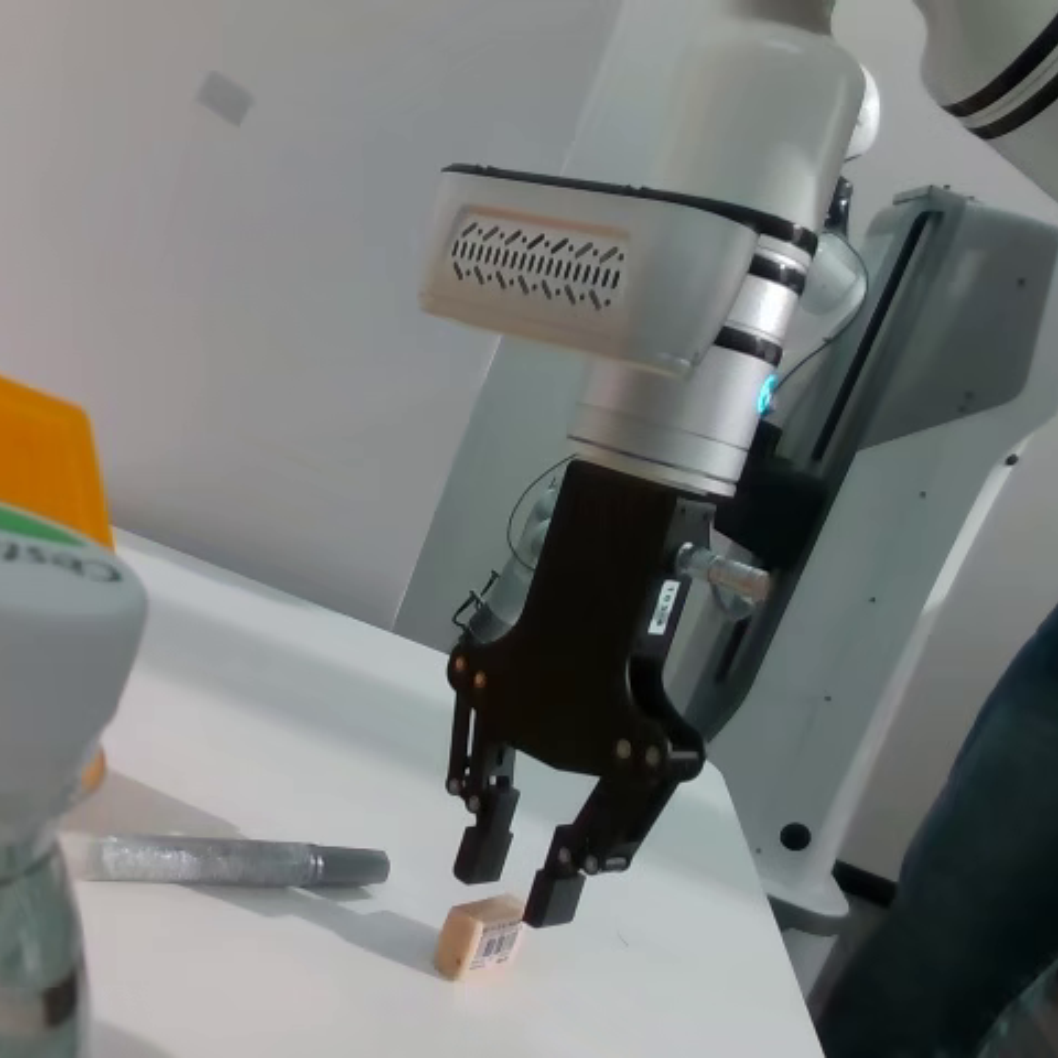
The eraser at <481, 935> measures 32 mm across.
